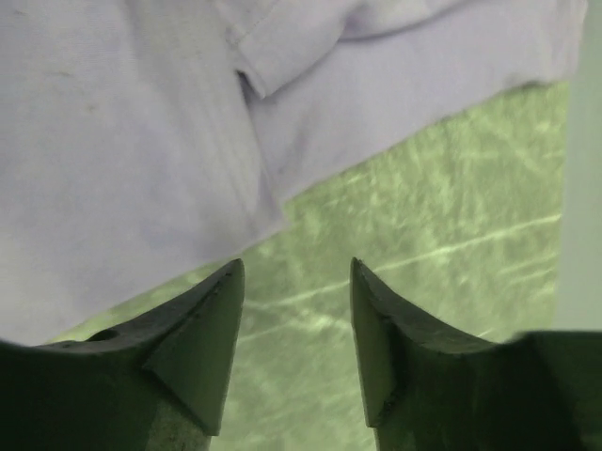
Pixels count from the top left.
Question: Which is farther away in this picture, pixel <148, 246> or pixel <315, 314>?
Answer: pixel <315, 314>

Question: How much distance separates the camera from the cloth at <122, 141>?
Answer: roughly 17.6cm

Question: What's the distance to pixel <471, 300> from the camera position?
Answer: roughly 34.5cm

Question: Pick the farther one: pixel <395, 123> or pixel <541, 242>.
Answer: pixel <541, 242>

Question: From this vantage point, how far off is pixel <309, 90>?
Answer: roughly 20.9cm

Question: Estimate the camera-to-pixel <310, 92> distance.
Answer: roughly 21.0cm

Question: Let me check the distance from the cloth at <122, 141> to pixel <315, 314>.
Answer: roughly 16.6cm

